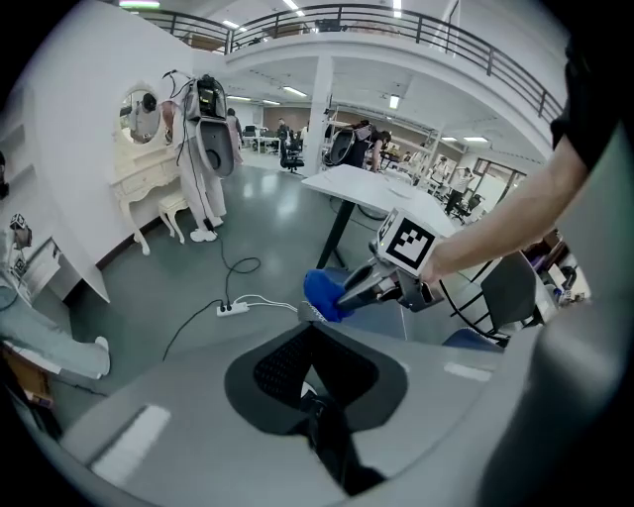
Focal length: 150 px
Query: Where along the depth axis is the point at column 327, row 135, counting from the camera in metres?
Result: 2.61
Query: How far is the point at column 422, row 211 from me, looking through this camera in metres?
Result: 0.57
Query: How far does the point at column 203, row 231 lie from the point of view of this shot in metres?
Result: 1.27
